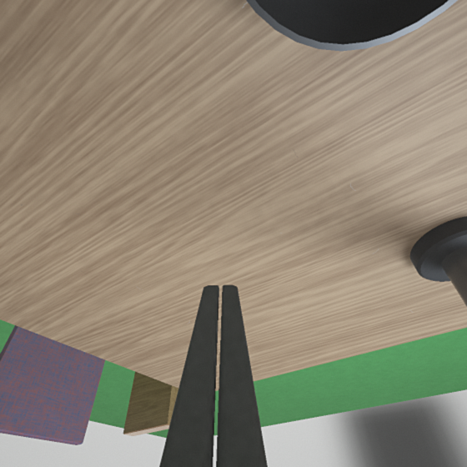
fingertips → the spot at pixel <209, 198>: 0.183 m
the spot at pixel <110, 324> left-right offset from the gripper axis: left 0.178 m
the spot at pixel <158, 54> horizontal side vs hand: left
camera range to the spot at pixel <158, 54>: 0.192 m
